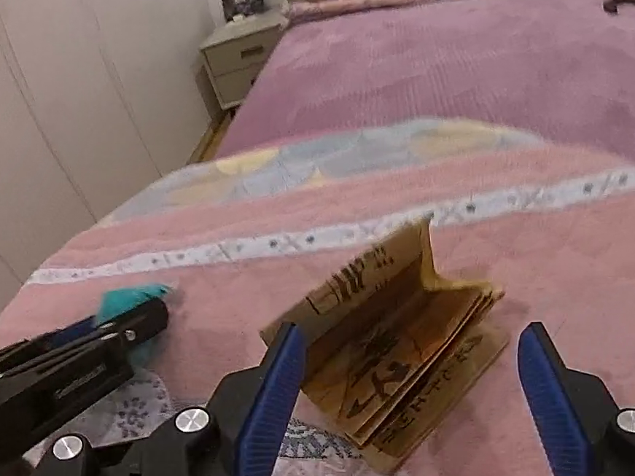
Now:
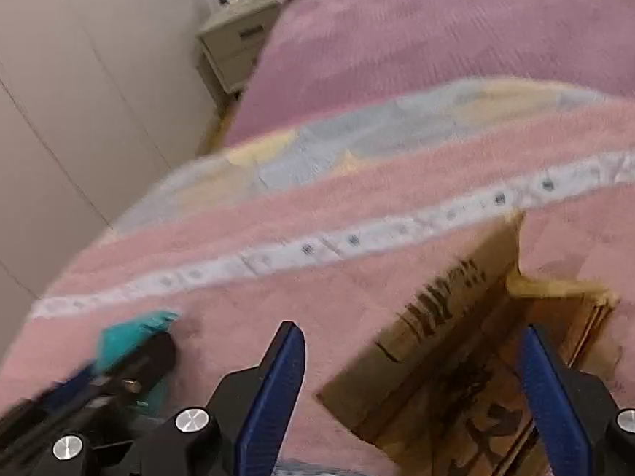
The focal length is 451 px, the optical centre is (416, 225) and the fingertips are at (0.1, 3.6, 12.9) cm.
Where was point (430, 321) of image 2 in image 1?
[348, 288]
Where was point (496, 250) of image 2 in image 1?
[403, 242]
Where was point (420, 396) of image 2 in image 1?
[343, 356]
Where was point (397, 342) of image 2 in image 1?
[322, 299]
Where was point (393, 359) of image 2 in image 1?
[317, 312]
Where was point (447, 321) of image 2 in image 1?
[362, 291]
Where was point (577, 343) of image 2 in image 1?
[459, 323]
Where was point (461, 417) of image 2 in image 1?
[370, 371]
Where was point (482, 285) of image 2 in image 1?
[391, 268]
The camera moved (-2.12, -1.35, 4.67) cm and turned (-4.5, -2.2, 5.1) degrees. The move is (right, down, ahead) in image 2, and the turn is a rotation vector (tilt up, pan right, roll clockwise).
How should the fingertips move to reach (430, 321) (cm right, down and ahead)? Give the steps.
In image 1: (348, 288)
Lens distortion: small
Corrected for the turn = (348, 288) rotated by (4.5, 2.2, -5.1) degrees = (370, 257)
Parallax in y = 257 − 321 = -64 px
Pixels from centre = 257 − 225 = 32 px
Depth = (focal length × move down − pixels from centre × move ahead) ÷ parallax = (451 × (-1.35) − 32 × 4.67) ÷ (-64) = (-608.85 − 149.44) ÷ (-64) = -758.29 ÷ (-64) = 11.8 cm
Right of the camera = (x − centre x) × depth ÷ focal length = (430 − 416) × 11.8 ÷ 451 = 0.4 cm
Down from the camera = (y − centre y) × depth ÷ focal length = (321 − 225) × 11.8 ÷ 451 = 2.5 cm
From the fingertips = (right, down, depth) − fingertips = (0.4, 2.5, 11.8) − (0.1, 3.6, 12.9) = (0.3, -1.1, -1.1) cm
Between the fingers? maybe
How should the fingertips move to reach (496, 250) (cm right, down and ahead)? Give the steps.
In image 1: (403, 242)
Lens distortion: small
Corrected for the turn = (403, 242) rotated by (4.5, 2.2, -5.1) degrees = (420, 207)
Parallax in x = 420 − 496 = -76 px
Pixels from centre = 420 − 416 = 4 px
Depth = (focal length × move right − pixels from centre × move ahead) ÷ parallax = (451 × (-2.12) − 4 × 4.67) ÷ (-76) = (-956.12 − 18.68) ÷ (-76) = -974.8 ÷ (-76) = 12.8 cm
Right of the camera = (x − centre x) × depth ÷ focal length = (496 − 416) × 12.8 ÷ 451 = 2.3 cm
Down from the camera = (y − centre y) × depth ÷ focal length = (250 − 225) × 12.8 ÷ 451 = 0.7 cm
From the fingertips = (right, down, depth) − fingertips = (2.3, 0.7, 12.8) − (0.1, 3.6, 12.9) = (2.2, -2.9, -0.1) cm
Between the fingers? no
